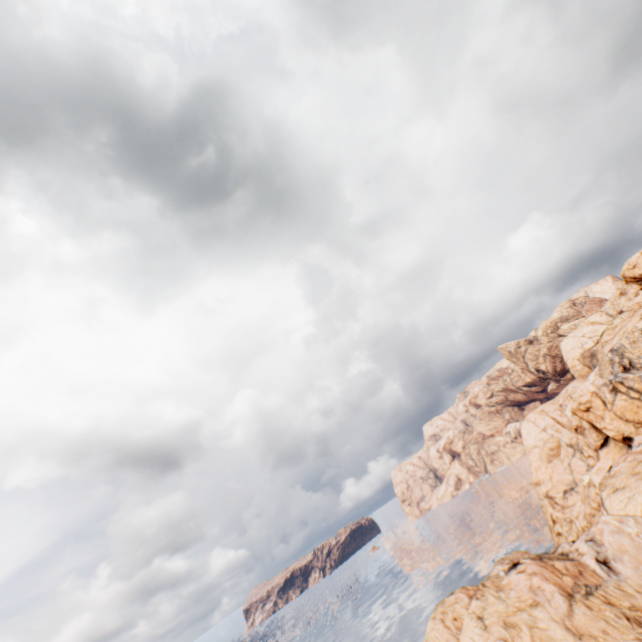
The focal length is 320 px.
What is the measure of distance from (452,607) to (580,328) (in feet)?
209

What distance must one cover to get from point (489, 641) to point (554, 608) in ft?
13.8

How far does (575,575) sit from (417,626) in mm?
64568

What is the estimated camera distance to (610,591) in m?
18.8

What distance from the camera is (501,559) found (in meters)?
64.8

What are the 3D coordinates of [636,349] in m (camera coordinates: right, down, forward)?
(43.00, 3.90, 43.75)

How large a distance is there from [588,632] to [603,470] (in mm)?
43249

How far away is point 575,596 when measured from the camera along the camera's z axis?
1880 centimetres

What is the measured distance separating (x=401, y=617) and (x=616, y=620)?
251 feet

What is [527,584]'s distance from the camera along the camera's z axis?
797 inches

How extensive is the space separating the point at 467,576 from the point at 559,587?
6911 cm

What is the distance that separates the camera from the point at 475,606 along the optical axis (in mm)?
20984

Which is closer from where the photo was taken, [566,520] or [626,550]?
[626,550]

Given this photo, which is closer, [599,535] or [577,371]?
[599,535]

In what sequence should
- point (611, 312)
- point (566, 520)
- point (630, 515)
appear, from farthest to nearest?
point (611, 312) → point (566, 520) → point (630, 515)

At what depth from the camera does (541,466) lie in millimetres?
69438

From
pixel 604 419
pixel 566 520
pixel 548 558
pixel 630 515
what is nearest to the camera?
pixel 548 558

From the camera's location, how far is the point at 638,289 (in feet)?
193

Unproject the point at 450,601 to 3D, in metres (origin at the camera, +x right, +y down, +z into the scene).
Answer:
(16.66, 35.95, 41.16)

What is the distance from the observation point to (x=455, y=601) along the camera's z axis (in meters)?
40.5

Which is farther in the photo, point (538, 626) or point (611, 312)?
point (611, 312)

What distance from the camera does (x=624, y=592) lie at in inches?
733

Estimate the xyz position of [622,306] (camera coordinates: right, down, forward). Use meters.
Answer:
(57.81, -2.79, 61.56)
